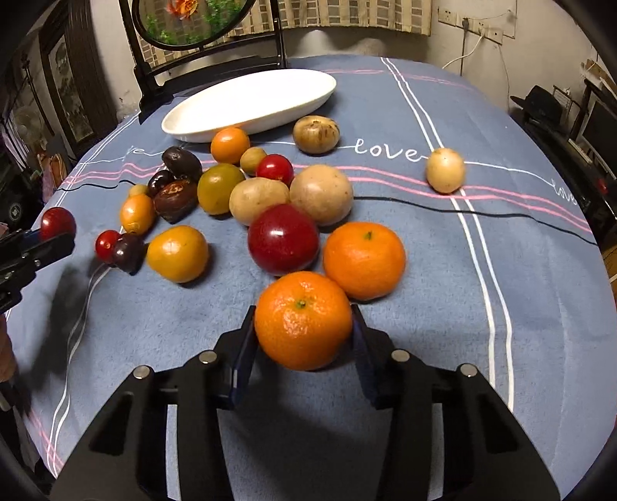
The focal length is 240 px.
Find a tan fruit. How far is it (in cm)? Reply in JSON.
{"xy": [253, 195], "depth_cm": 14.2}
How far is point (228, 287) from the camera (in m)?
0.142
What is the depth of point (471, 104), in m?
0.259
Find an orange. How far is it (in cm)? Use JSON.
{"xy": [303, 313], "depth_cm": 9.2}
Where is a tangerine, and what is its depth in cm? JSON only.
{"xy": [230, 143], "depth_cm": 19.6}
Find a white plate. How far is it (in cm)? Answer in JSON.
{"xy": [260, 101], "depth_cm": 30.6}
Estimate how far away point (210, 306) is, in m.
0.135
